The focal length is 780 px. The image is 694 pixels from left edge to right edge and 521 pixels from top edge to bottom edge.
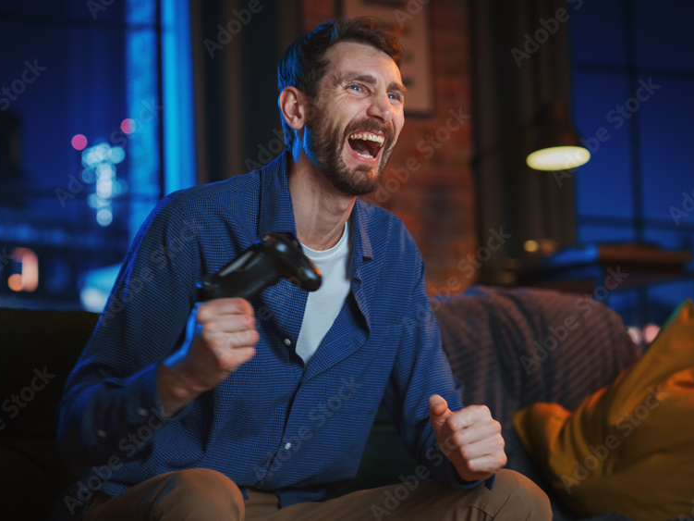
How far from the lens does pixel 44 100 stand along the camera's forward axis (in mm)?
4480

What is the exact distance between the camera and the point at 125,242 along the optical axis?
4258 millimetres

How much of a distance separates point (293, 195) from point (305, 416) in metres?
0.41

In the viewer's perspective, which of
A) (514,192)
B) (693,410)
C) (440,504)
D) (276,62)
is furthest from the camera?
(514,192)

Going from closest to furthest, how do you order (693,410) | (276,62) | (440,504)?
(440,504), (693,410), (276,62)

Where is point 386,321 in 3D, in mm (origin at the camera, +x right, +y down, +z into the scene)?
(75, 114, 1464)

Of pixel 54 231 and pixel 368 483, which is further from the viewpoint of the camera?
pixel 54 231

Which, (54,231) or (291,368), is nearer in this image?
(291,368)

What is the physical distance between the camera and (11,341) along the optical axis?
158 centimetres

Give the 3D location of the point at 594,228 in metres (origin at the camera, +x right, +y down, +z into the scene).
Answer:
(1.64, -0.21, 5.16)

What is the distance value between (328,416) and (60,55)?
3.72 m

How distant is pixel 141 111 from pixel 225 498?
3.42 m

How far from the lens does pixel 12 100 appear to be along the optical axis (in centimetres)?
429

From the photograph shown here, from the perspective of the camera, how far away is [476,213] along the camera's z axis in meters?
4.38

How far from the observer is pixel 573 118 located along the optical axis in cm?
476

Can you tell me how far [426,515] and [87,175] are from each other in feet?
11.4

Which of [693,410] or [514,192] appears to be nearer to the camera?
[693,410]

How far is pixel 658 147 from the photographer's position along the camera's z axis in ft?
18.3

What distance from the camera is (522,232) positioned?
4259 mm

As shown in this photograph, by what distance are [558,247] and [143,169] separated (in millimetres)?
2259

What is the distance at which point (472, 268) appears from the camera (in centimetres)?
435

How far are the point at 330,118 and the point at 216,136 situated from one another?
2.23 m

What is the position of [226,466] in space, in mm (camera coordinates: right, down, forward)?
(-201, 345, 1308)
